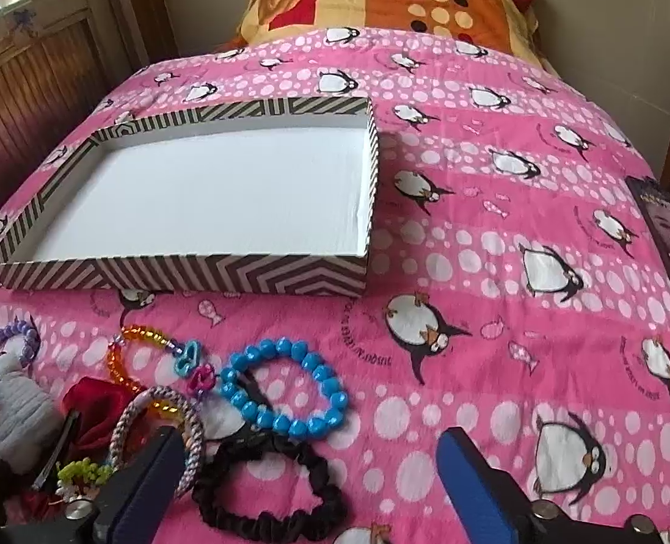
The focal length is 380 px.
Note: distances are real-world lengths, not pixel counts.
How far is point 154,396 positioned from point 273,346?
0.071 metres

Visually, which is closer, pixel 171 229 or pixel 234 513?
pixel 234 513

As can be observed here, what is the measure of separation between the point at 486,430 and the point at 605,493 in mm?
87

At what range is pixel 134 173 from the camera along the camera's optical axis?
0.353 metres

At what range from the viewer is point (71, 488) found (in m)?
0.132

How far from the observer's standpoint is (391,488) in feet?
0.512

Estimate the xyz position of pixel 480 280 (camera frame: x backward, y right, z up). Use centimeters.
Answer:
(-24.1, 9.8, -0.3)

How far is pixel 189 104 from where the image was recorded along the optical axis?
46.4cm

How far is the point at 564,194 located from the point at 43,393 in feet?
1.451

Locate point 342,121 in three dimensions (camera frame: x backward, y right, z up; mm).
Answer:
(-370, 10, 156)

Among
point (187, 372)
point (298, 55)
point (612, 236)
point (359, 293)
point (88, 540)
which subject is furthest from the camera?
point (298, 55)

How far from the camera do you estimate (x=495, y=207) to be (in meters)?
0.293

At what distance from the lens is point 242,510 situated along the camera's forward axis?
14.9cm

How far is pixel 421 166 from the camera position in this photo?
0.331 meters

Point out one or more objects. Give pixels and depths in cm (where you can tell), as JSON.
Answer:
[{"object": "orange bracelet", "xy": [131, 358]}, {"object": "striped bangle", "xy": [119, 435]}, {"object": "black scrunchie", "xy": [271, 516], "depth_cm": 13.7}, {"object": "blue bead bracelet", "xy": [283, 388]}, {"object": "striped box", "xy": [178, 272], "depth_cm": 22.1}]

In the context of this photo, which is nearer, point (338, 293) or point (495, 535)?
point (495, 535)

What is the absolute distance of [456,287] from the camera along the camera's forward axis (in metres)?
0.237

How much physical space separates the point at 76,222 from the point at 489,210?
378 mm
